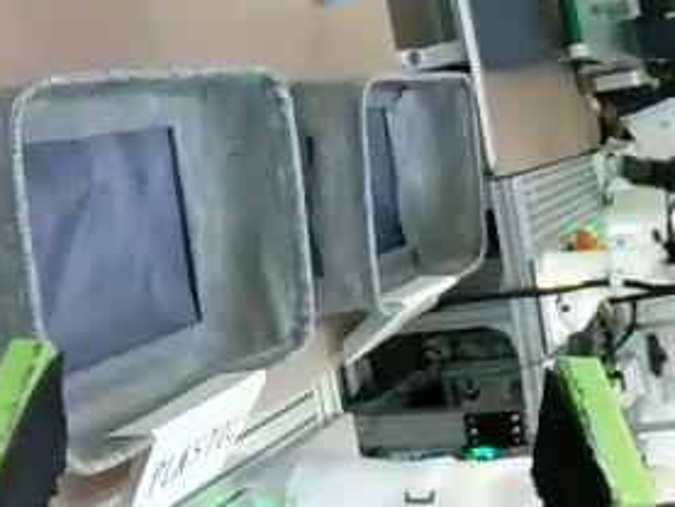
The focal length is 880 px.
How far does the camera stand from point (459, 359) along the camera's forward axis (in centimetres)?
235.7

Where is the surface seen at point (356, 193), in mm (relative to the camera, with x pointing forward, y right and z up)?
(788, 18, 53)

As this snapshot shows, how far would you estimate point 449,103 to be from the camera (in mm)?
1008

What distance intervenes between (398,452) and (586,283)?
2.231 ft

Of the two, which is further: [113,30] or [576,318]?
[576,318]

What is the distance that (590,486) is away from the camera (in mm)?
121

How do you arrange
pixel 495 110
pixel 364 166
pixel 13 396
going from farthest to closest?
1. pixel 495 110
2. pixel 364 166
3. pixel 13 396

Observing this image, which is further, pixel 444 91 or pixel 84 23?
pixel 444 91

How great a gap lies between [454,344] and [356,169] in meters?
1.62

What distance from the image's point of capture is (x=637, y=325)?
2870 millimetres

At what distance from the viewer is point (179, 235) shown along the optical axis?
0.69 m

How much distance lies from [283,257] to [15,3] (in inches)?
11.04

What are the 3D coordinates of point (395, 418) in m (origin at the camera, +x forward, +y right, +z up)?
(2.262, 0.154, -0.426)

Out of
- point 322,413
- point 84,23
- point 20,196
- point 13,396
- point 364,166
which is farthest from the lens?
point 322,413

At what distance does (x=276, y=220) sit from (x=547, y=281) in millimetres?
1431

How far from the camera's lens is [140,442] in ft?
1.69

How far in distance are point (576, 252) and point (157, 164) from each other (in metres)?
1.64

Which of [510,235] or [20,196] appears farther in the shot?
[510,235]

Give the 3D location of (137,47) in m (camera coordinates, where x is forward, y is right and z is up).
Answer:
(0.670, -0.157, 0.161)

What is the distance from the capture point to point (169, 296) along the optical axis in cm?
67.1

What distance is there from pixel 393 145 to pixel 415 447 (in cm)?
136.4

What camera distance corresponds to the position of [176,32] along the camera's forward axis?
716 millimetres

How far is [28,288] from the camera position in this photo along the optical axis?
0.44 m
